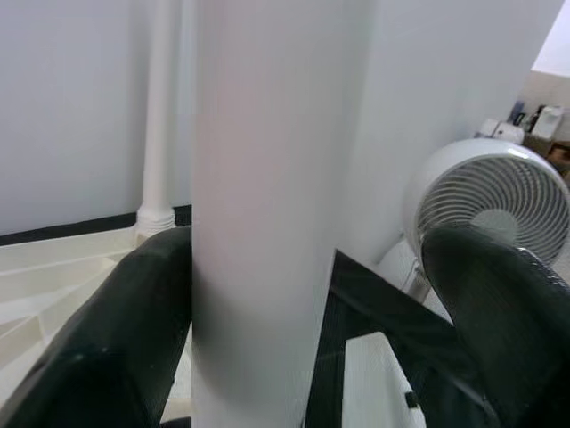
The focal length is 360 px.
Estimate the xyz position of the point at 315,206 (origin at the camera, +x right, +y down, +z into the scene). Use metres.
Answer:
(0.005, -0.001, 0.074)

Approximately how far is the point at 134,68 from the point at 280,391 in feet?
1.616

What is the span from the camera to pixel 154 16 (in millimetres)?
381

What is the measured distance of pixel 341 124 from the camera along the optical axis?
0.073 meters

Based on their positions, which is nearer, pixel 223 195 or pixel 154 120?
pixel 223 195

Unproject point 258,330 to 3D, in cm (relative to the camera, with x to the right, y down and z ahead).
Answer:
(-0.8, 2.5, 7.8)

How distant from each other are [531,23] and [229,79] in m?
1.093

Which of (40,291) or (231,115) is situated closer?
(231,115)

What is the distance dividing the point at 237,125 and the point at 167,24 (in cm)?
39.0

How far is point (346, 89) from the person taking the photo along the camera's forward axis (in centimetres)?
7.1

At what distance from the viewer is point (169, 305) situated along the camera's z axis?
0.070 m

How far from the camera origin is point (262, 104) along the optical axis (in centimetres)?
6.5

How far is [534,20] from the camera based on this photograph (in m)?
0.881

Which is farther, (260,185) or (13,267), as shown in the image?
(13,267)

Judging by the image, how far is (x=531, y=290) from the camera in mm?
64

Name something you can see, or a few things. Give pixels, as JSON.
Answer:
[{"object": "white fan", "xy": [485, 209]}]

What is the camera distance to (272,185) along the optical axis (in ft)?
0.228

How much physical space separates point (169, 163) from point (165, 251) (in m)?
0.396
